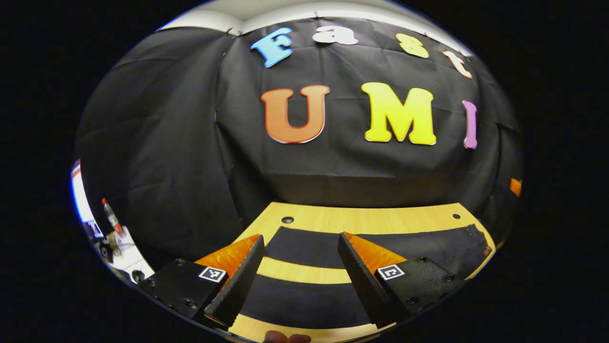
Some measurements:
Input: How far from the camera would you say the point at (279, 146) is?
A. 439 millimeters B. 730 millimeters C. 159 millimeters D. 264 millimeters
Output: B
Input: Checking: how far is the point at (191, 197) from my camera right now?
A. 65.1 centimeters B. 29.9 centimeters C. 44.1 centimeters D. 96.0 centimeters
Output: A
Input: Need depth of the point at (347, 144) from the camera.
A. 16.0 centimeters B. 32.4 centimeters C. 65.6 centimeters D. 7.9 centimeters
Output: C
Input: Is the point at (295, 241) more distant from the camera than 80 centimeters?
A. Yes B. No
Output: B
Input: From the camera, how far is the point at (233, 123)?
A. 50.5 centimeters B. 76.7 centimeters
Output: B
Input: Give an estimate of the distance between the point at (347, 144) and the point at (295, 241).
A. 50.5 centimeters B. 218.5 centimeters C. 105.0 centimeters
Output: A
